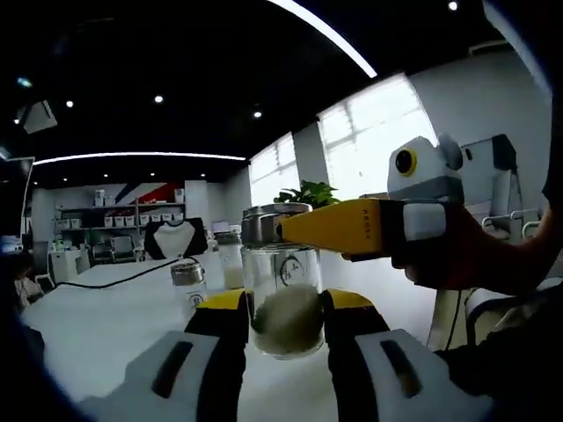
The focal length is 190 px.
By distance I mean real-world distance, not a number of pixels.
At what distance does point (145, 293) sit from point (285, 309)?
420 millimetres

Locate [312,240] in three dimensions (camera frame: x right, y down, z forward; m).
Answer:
(0.010, 0.013, 0.076)

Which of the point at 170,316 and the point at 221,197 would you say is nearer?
the point at 170,316

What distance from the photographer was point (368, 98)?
7.122ft

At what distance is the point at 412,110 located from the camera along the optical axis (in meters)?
1.72

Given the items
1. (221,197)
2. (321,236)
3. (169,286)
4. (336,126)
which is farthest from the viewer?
(221,197)

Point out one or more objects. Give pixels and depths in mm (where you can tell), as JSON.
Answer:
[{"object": "black cable", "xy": [113, 284]}, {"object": "green plant", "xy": [308, 193], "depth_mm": 1067}, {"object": "seasoning bottle", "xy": [283, 303], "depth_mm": 89}]

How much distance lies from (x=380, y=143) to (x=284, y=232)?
2.57m

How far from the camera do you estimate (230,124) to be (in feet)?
10.55

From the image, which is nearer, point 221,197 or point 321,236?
point 321,236

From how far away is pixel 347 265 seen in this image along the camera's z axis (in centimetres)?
43.4

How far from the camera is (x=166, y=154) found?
10.009 feet

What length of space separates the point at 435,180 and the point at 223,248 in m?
0.37

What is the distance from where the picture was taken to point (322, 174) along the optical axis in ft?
9.37

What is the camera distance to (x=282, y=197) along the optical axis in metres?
1.07

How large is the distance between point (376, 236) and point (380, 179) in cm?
245.7

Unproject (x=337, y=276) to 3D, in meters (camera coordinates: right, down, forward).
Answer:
(0.106, 0.142, 0.365)

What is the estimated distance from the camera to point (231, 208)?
5.25m
